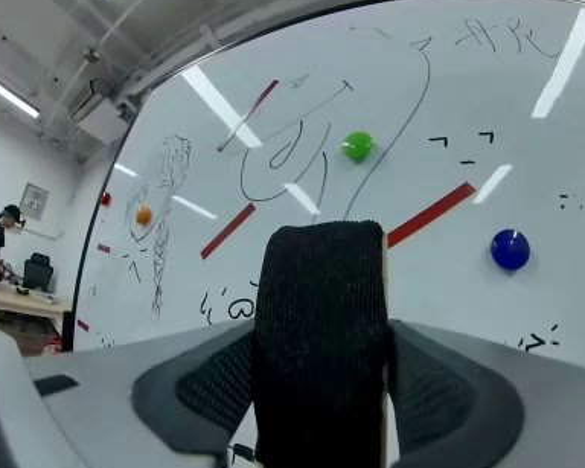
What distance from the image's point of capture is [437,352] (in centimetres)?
6.8

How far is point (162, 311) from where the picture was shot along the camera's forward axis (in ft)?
0.836

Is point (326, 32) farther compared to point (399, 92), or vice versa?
point (326, 32)

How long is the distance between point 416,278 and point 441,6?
15.71 inches

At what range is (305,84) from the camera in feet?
0.847

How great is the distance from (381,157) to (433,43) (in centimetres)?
18.9

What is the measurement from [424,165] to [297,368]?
0.575ft

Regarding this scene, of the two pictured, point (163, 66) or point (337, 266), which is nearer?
point (337, 266)

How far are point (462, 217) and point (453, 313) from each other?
0.072 metres

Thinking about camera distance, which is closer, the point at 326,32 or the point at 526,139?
the point at 526,139

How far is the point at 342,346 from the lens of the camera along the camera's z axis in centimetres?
9.2

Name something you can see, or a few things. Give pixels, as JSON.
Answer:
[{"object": "pale backing", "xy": [384, 430]}]

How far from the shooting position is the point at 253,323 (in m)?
0.109

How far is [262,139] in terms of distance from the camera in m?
0.259

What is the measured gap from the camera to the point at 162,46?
178.4 centimetres

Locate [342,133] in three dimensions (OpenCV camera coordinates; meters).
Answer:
(0.048, -0.101, 0.213)

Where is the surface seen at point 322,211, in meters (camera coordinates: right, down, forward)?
(0.026, -0.020, 0.200)

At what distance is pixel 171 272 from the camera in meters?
0.264
